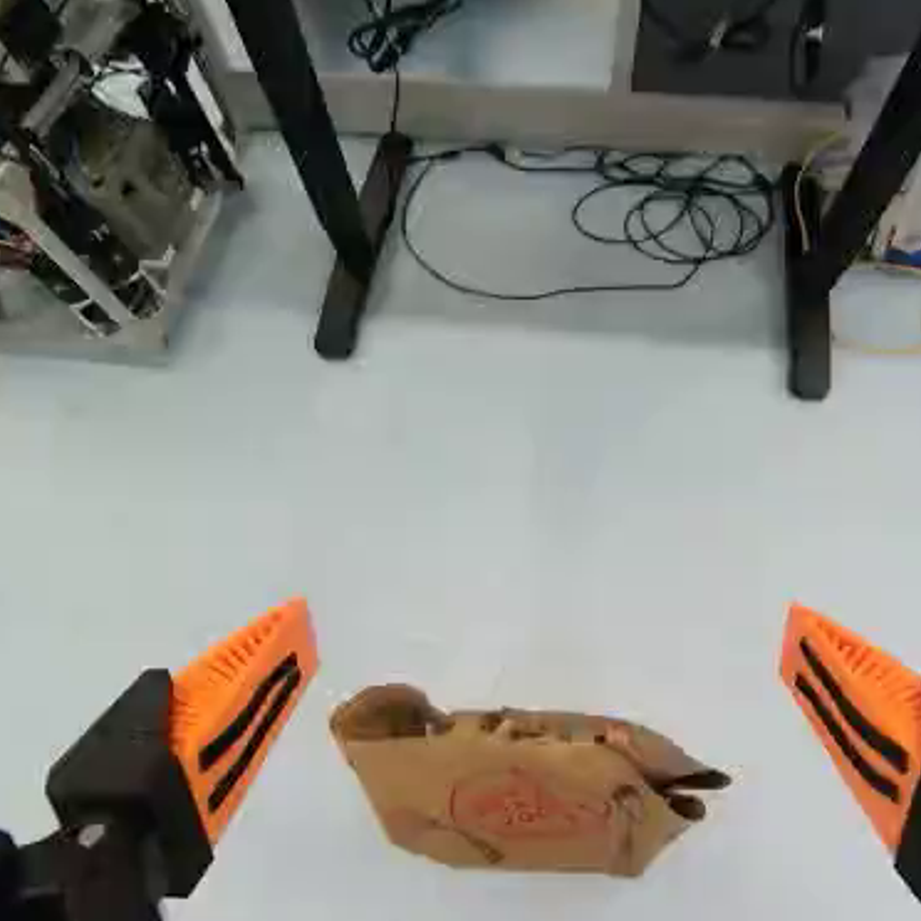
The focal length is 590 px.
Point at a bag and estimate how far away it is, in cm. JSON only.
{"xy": [521, 798], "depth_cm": 61.2}
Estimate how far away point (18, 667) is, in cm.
88.3
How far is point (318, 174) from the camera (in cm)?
91.4
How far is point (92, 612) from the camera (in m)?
0.92
